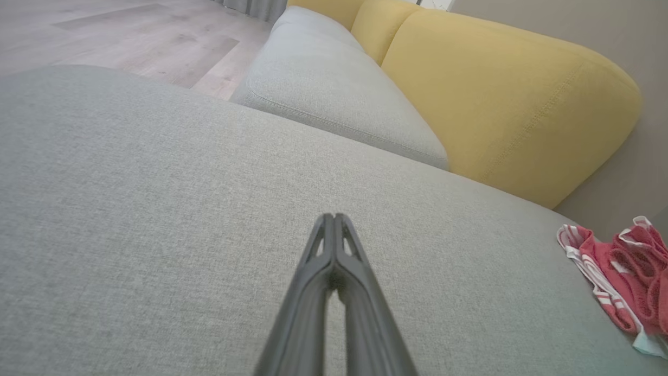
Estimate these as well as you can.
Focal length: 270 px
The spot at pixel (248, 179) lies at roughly 0.25 meters from the camera.
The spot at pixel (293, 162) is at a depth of 0.30 meters.
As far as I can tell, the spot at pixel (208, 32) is 1.95 meters from the camera.
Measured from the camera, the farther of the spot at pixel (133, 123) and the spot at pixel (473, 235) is the spot at pixel (473, 235).
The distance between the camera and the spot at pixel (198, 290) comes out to 0.16 meters.
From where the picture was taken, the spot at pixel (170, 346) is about 0.13 meters away.
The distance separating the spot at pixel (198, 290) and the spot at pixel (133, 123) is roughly 0.20 meters.
